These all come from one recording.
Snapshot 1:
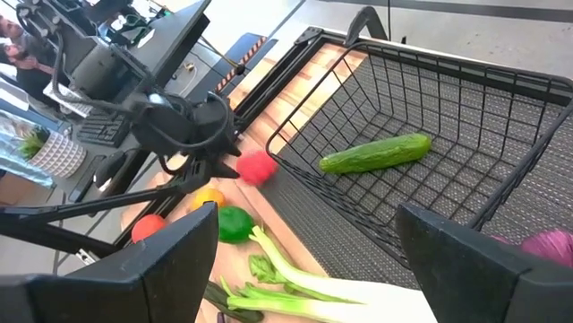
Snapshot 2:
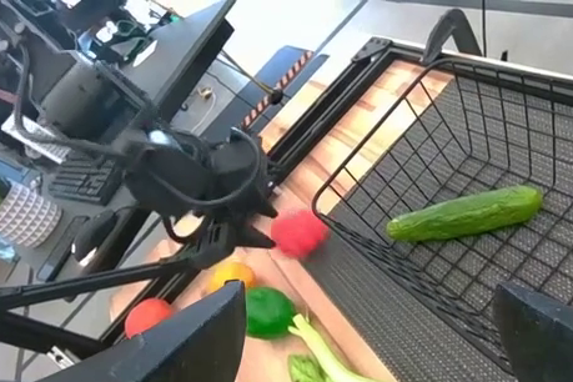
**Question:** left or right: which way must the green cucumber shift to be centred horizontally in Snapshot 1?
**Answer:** left

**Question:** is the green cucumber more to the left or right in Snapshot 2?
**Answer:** right

